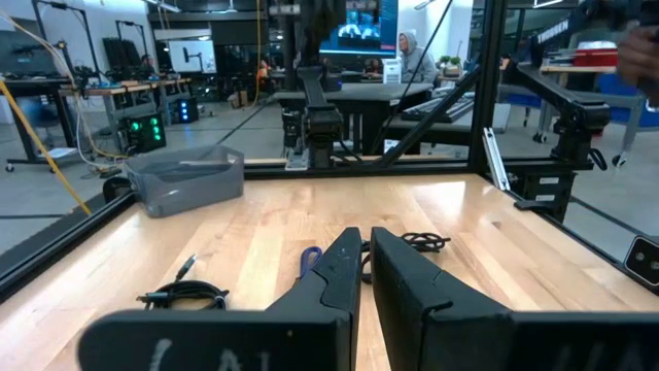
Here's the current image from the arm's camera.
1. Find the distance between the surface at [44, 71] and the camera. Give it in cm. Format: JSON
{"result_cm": 368.4}
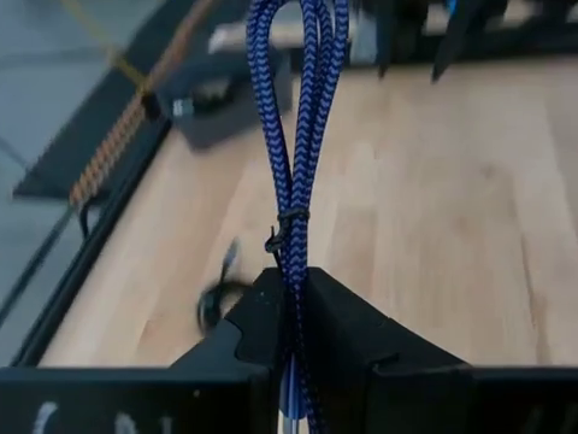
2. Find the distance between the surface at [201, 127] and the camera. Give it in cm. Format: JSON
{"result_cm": 55.3}
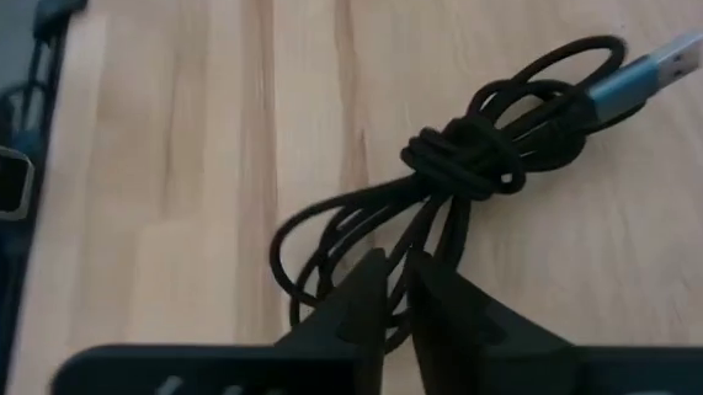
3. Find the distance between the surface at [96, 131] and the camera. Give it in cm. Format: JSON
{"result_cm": 25.5}
